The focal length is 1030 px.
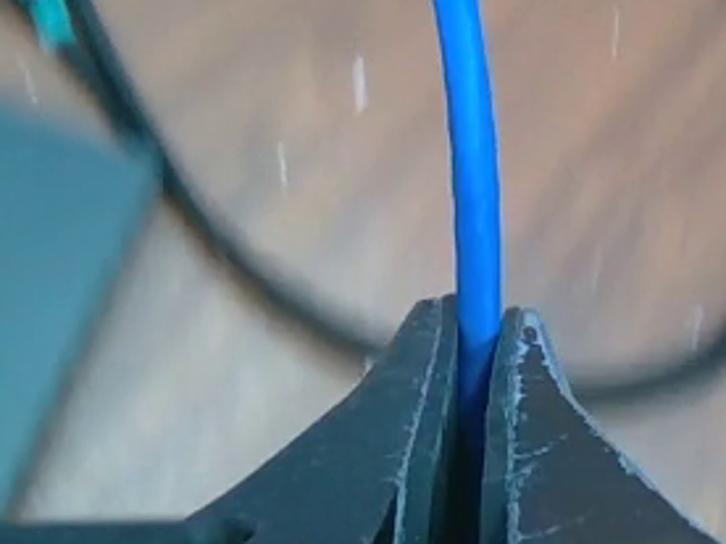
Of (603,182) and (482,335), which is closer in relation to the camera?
(482,335)

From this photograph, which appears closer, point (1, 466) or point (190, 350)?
point (1, 466)

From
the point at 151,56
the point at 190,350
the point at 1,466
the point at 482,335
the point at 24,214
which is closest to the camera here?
the point at 482,335

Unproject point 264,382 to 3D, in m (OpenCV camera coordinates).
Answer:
(-0.030, 0.034, 0.340)

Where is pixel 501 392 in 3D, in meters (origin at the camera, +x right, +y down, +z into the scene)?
(0.015, 0.012, 0.108)

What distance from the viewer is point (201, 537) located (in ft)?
0.122

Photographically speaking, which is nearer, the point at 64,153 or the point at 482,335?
the point at 482,335

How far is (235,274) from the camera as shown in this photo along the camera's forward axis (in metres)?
0.349

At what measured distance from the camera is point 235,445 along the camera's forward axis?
33.2 centimetres

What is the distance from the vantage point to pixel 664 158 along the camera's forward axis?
1.296ft

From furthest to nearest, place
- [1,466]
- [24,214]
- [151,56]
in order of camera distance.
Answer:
[151,56], [24,214], [1,466]

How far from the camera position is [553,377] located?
11.4 cm

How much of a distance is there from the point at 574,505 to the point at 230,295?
0.274 m

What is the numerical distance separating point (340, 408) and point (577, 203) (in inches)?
11.45

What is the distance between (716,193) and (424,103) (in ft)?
0.403

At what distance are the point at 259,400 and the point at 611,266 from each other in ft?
0.444

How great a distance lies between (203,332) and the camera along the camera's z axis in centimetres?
34.2

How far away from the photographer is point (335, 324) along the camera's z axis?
34.9 centimetres

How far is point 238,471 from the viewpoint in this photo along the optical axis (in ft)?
1.083

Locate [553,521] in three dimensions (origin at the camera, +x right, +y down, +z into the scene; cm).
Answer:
(1.4, 1.8, 7.6)

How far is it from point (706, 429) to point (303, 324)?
0.485ft

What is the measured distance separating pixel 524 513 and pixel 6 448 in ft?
0.805

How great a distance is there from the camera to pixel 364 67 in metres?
0.383
